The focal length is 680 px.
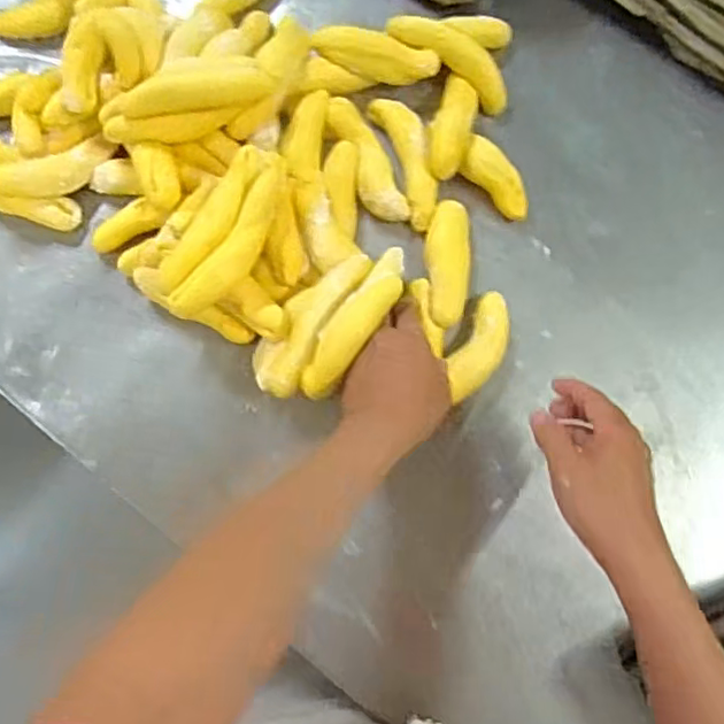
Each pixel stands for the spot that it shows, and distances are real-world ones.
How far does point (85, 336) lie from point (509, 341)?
15.29 inches

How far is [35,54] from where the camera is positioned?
2.264 ft

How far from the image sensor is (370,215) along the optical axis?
2.096 feet

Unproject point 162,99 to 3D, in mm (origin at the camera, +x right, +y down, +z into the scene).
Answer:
(-179, -236, 609)

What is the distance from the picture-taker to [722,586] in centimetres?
57.6

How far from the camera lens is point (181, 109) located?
616 millimetres

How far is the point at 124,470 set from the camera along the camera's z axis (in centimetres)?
59.4

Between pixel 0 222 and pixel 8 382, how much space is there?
157mm

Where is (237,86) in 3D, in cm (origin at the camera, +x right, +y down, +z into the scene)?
(-11.2, -24.8, 60.9)

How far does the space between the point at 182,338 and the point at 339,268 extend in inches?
6.27

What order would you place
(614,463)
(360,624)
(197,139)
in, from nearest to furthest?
(614,463) → (360,624) → (197,139)

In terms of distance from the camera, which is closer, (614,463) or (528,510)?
(614,463)

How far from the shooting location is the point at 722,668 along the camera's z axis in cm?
38.3

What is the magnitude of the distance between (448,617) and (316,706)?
14.8 centimetres

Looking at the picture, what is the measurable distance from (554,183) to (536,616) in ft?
1.32

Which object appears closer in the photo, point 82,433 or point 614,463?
point 614,463

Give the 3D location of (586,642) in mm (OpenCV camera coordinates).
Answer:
(190, 238, 573)

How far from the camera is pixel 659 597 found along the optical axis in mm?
409

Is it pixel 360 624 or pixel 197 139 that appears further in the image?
pixel 197 139

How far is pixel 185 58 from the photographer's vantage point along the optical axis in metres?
0.63

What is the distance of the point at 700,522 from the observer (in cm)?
60.5

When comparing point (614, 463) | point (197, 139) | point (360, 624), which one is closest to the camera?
point (614, 463)

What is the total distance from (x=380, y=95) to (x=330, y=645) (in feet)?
1.67
